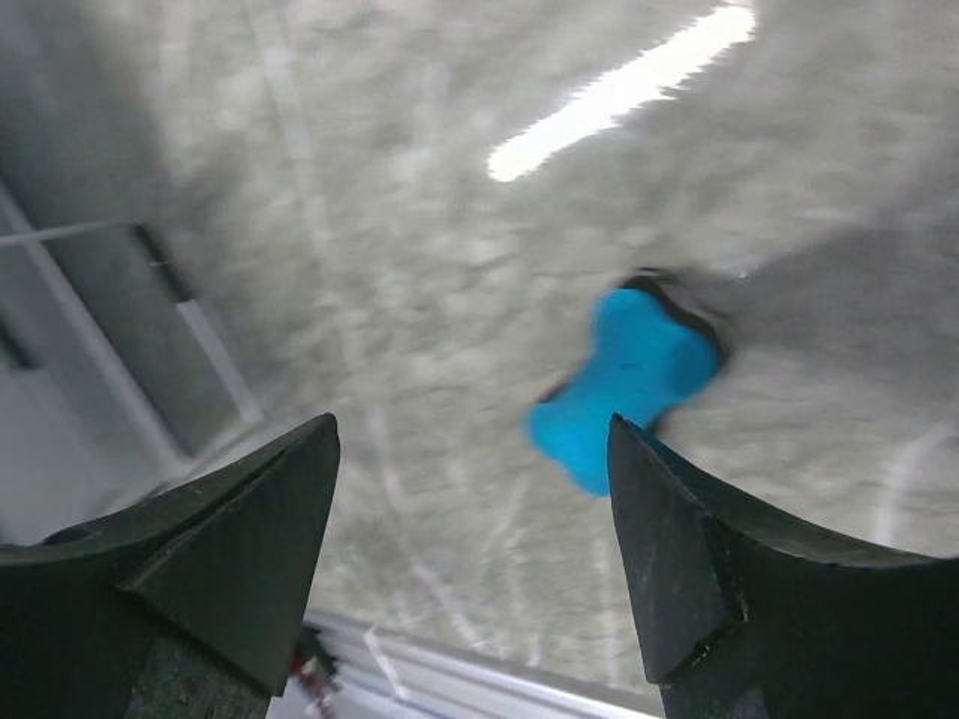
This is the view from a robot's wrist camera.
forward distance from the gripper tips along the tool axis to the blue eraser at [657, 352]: 2 centimeters
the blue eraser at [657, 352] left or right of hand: right
